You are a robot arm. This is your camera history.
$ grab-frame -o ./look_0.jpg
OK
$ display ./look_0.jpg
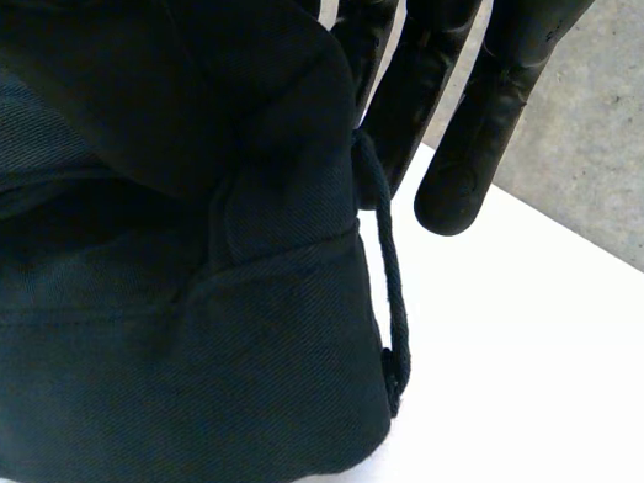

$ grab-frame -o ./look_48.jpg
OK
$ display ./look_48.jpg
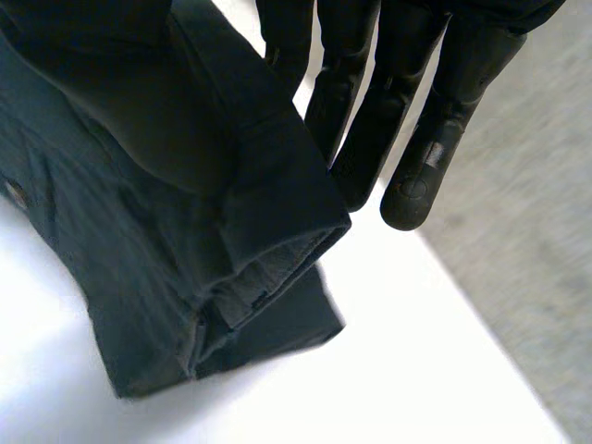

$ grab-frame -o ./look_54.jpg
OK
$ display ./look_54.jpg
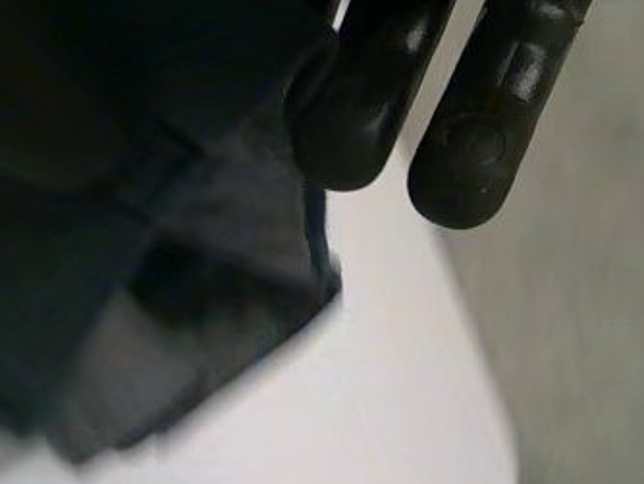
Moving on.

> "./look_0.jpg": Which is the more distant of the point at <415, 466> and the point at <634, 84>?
the point at <634, 84>
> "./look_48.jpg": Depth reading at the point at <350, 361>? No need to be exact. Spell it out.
forty-five centimetres
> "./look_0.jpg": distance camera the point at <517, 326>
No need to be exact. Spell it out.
forty-four centimetres
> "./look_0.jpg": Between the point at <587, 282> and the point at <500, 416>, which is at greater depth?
the point at <587, 282>
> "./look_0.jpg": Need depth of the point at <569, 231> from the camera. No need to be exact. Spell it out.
sixty centimetres
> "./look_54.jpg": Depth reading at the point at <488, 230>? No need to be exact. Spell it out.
sixty-five centimetres
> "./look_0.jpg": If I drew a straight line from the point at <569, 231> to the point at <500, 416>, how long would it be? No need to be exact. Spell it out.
thirty-two centimetres
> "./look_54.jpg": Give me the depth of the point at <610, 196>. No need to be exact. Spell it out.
sixty-one centimetres
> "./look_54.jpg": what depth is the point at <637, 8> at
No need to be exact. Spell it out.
fifty-seven centimetres
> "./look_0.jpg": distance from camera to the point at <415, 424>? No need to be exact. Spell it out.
thirty-four centimetres
